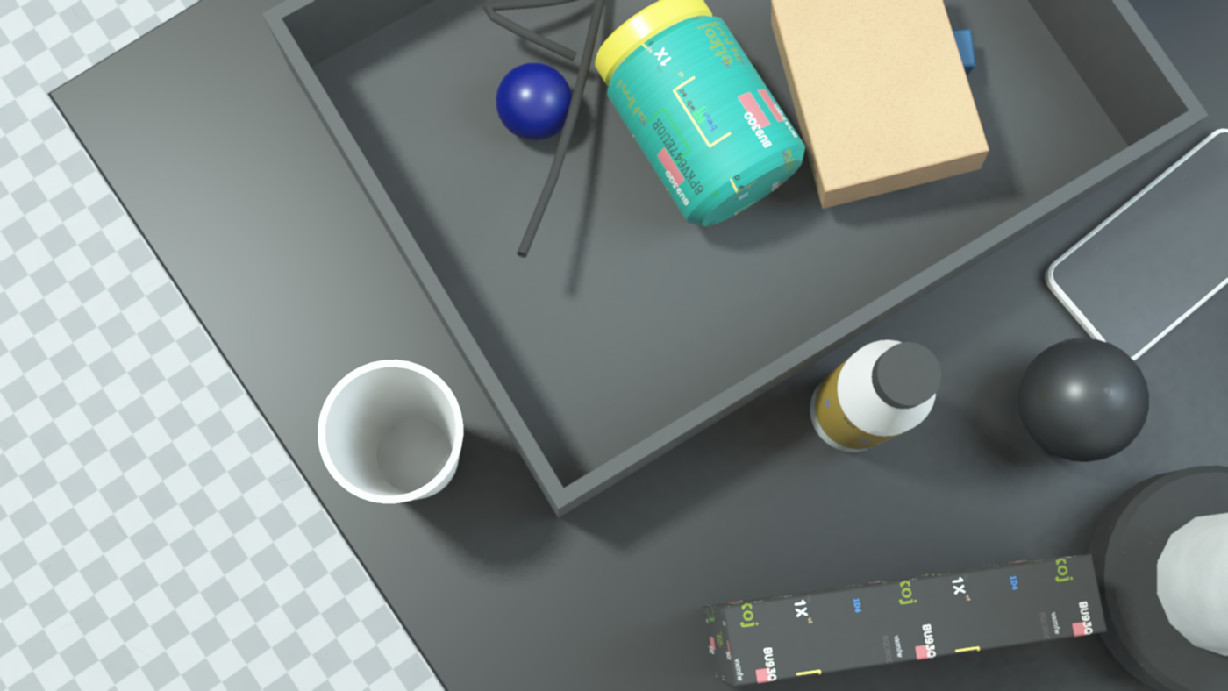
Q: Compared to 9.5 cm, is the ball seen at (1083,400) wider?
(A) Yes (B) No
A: B
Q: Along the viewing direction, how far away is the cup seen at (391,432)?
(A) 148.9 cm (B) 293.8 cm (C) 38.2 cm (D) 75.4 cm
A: D
